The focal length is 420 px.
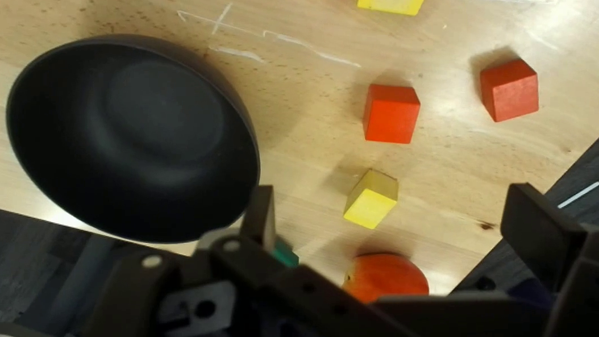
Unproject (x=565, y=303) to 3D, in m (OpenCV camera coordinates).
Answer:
(0.052, 0.027, 0.079)

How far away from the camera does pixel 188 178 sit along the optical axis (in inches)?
15.04

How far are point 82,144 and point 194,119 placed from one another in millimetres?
94

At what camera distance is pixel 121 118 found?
0.36 metres

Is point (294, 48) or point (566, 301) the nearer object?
point (566, 301)

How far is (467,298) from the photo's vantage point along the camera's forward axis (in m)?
0.09

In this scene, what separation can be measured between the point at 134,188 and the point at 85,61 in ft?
0.39

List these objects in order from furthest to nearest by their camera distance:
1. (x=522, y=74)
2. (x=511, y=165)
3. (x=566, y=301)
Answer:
(x=511, y=165), (x=522, y=74), (x=566, y=301)

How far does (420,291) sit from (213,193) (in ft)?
0.76

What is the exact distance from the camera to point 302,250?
1.455 feet

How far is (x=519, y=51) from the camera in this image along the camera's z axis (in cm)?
31.4

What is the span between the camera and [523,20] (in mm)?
301

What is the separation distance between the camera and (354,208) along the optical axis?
1.217ft

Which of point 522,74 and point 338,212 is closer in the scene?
point 522,74

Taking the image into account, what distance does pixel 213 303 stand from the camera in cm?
11.4

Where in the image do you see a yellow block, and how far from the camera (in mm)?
(372, 199), 364 mm

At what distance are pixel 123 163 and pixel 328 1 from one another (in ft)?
0.73

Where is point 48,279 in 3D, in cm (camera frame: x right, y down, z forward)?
(-96.1, 42.8, 164.6)
